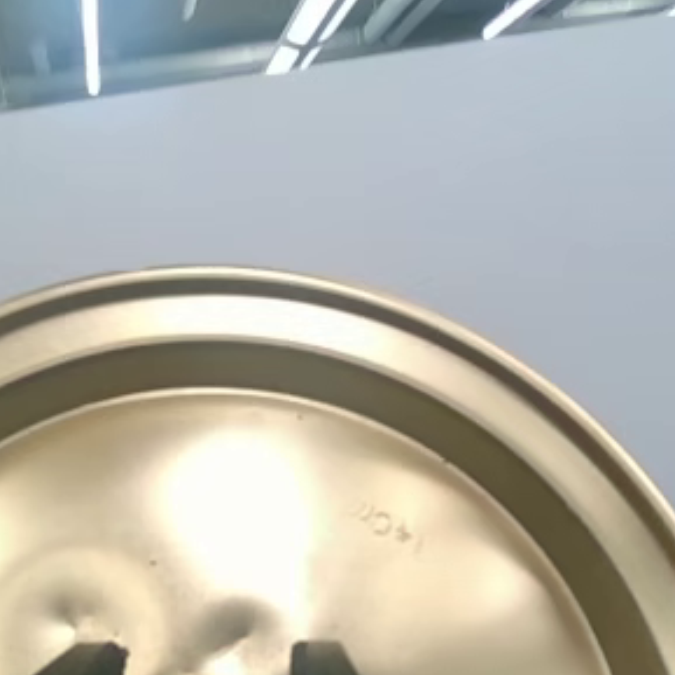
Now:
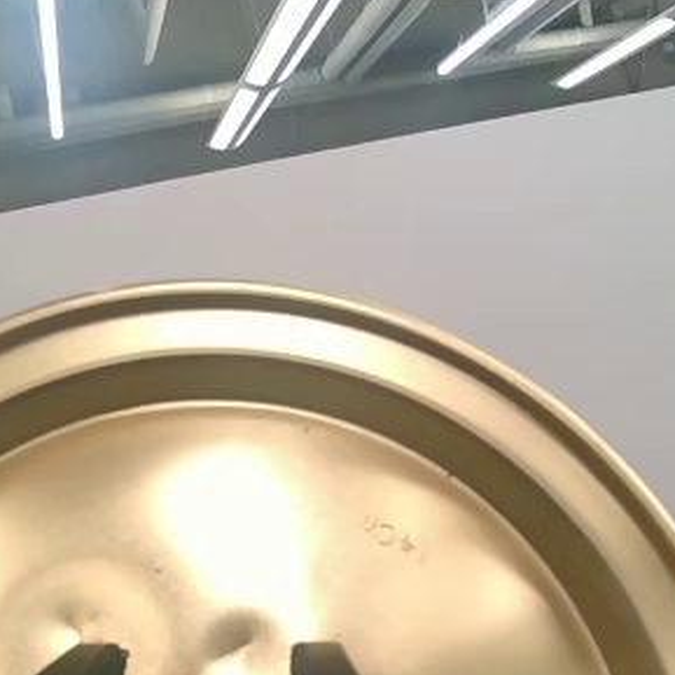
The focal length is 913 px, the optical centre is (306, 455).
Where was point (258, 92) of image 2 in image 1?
[298, 50]
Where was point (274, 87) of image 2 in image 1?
[315, 46]
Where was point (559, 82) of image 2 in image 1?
hidden
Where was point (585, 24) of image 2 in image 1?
out of view
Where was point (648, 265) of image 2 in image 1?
out of view
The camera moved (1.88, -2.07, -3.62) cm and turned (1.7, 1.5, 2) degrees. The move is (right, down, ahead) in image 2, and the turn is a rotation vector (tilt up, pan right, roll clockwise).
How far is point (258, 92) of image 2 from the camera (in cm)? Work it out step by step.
Same point in image 1: (298, 50)
Lens distortion: small
Without the rotation = (298, 50) rotated by (-1.7, -1.5, -2) degrees = (261, 83)
Parallax in y = 83 - 92 = -9 px, too small to triangulate
Estimated depth: about 379.5 cm
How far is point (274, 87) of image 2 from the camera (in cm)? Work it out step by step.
Same point in image 1: (315, 46)
Lens distortion: small
Without the rotation = (315, 46) rotated by (-1.7, -1.5, -2) degrees = (278, 78)
Parallax in y = 78 - 87 = -9 px, too small to triangulate
Estimated depth: about 379.8 cm
